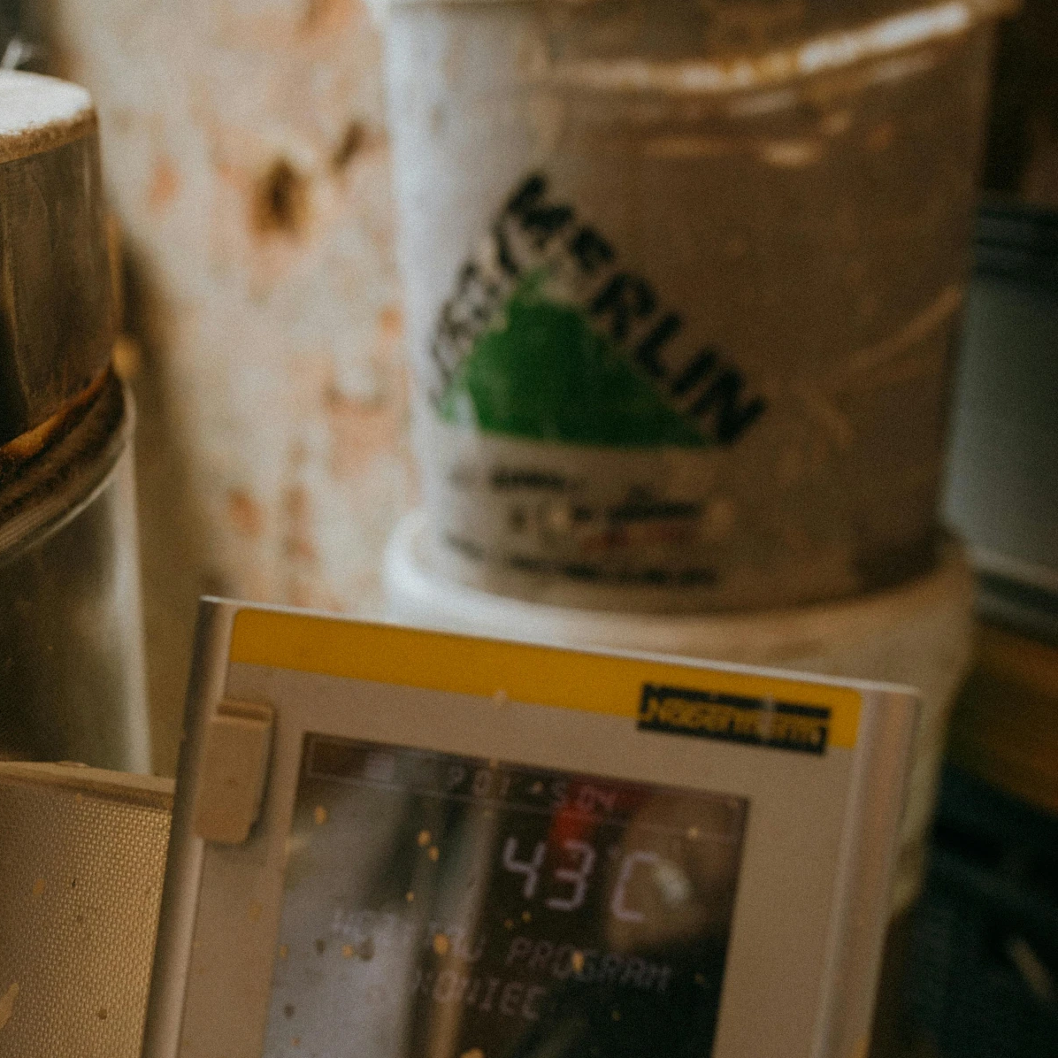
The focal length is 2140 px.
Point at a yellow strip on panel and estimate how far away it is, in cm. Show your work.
Pixel: (555, 676)
Edge pixels: (238, 632), (854, 719)
Size in pixels = √((854 − 238)² + (719 − 632)²) = 622 px
Real size ≈ 12.7 cm
Distance from the camera = focal length × real size / size in pixels = 2140 × 12.7 / 622 = 43.7 cm
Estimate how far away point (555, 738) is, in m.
0.44
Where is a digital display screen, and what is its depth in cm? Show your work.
Pixel: (503, 938)
Edge pixels: (287, 888), (720, 987)
Size in pixels = √((720 − 287)² + (987 − 888)²) = 444 px
Real size ≈ 9.1 cm
Distance from the camera = focal length × real size / size in pixels = 2140 × 9.1 / 444 = 43.9 cm
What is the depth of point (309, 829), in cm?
44.9
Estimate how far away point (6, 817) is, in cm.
46.4
